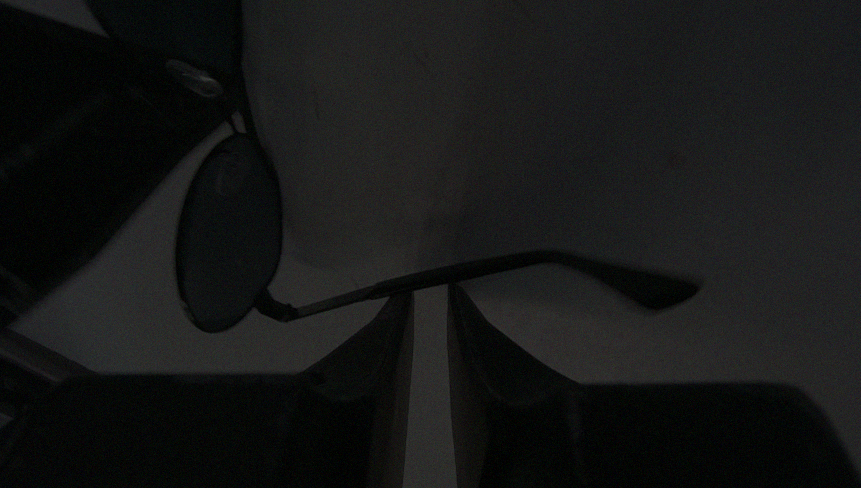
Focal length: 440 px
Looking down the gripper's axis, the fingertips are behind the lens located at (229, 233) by 0.5 in.
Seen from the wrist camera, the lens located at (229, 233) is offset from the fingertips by 2.6 in to the left.
